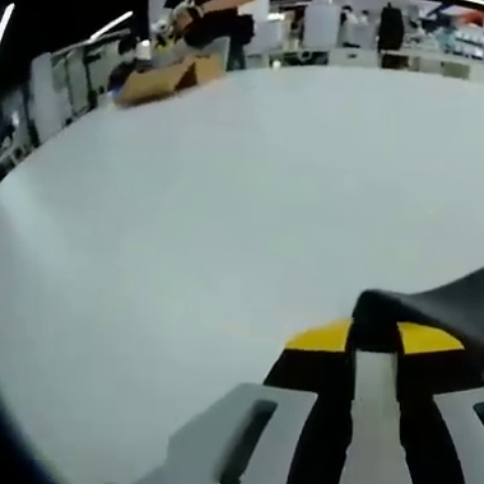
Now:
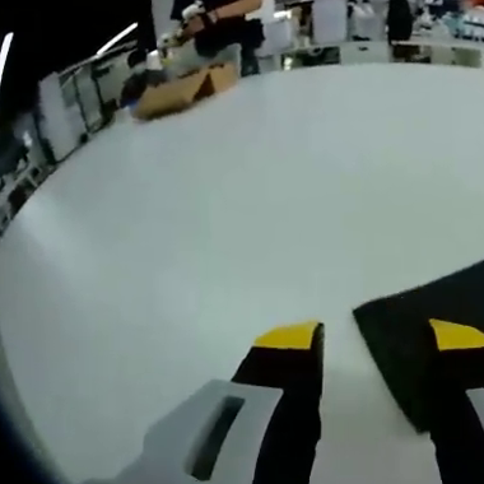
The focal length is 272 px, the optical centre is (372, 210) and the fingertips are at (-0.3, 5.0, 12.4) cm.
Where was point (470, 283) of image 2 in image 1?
[477, 290]
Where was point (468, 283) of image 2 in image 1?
[475, 290]
